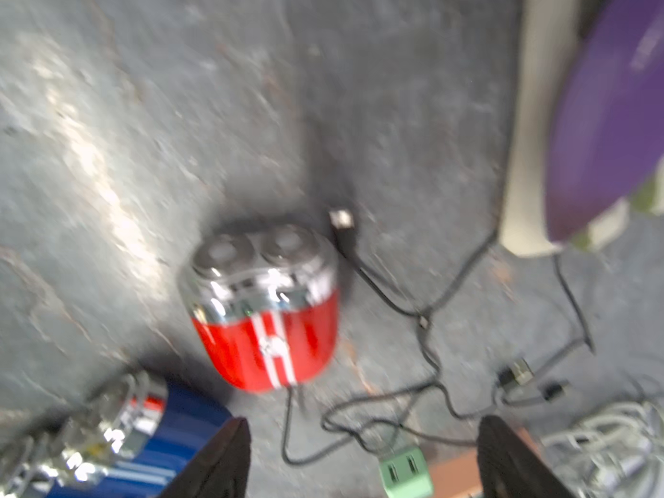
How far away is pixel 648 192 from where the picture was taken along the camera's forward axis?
6.03 inches

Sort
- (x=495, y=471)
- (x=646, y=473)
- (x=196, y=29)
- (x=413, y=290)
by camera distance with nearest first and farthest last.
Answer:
(x=495, y=471) < (x=196, y=29) < (x=413, y=290) < (x=646, y=473)

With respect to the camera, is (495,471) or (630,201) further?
(630,201)

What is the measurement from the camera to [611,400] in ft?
1.139

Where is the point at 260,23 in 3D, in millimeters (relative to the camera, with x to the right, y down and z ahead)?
(-21, -63, 98)

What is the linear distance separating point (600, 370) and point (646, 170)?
9.78 inches

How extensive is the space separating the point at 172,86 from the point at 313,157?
4.8 cm

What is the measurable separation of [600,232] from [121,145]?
211 millimetres

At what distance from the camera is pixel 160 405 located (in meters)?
0.147

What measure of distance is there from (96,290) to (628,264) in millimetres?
305

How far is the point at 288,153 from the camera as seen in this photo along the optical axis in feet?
0.396

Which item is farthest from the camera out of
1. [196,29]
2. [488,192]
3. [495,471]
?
[488,192]

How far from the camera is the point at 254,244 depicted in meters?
0.121

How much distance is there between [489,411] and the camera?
0.934 feet

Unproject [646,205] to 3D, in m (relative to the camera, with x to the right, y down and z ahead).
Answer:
(0.166, -0.021, 0.158)

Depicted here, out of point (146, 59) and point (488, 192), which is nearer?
point (146, 59)

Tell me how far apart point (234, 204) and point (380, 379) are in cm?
14.9

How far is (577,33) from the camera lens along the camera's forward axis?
0.376ft

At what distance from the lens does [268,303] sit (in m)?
0.115

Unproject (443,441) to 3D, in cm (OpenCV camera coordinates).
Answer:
(10.5, 16.9, 29.6)

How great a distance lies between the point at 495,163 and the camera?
0.141 meters

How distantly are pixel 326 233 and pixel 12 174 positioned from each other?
0.104 metres

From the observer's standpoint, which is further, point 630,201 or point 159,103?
point 630,201
